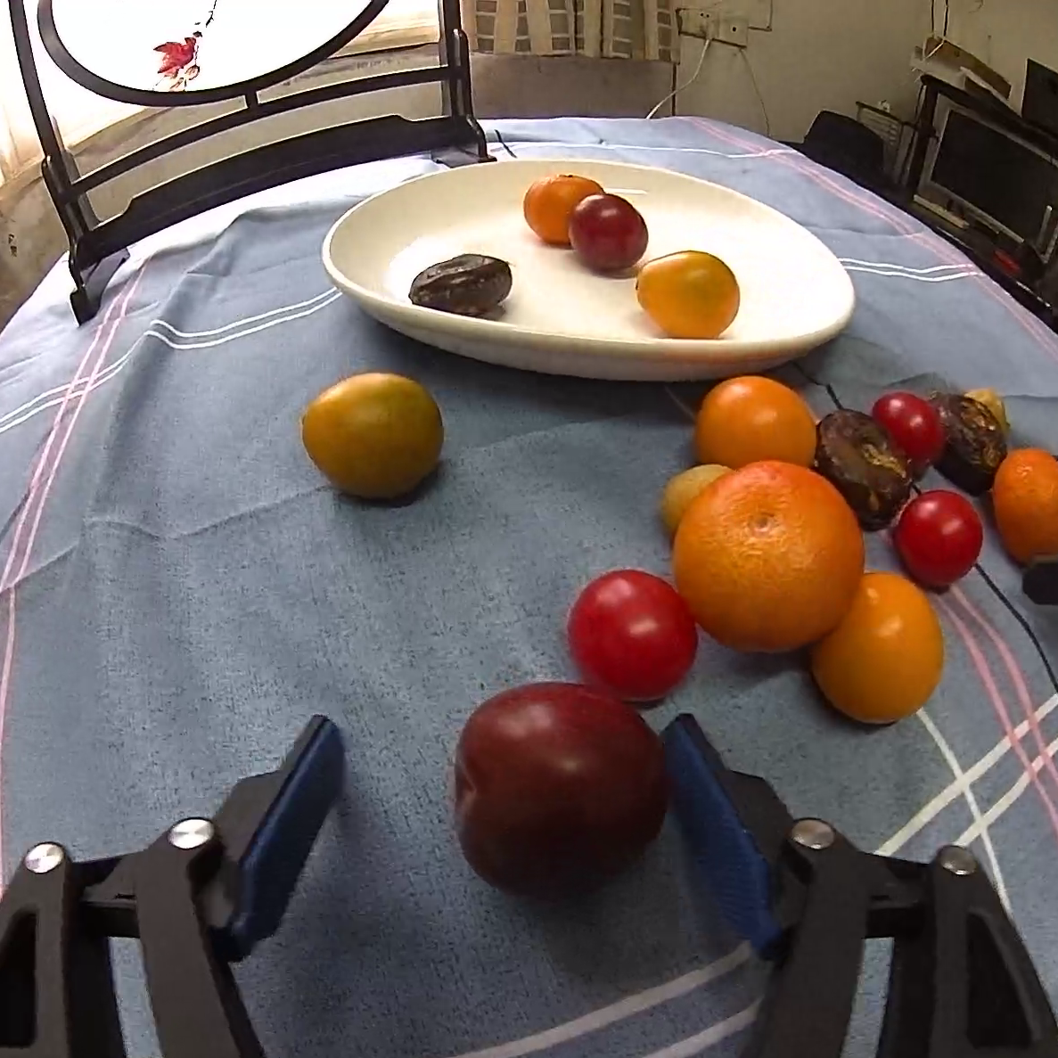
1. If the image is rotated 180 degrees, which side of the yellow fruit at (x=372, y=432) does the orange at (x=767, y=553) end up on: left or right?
Left.
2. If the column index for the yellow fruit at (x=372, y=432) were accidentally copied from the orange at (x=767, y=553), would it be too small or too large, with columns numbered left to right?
Too large.
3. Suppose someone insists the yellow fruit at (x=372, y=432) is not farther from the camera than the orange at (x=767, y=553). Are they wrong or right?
Wrong.
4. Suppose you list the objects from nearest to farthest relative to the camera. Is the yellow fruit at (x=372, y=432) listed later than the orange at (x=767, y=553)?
Yes.
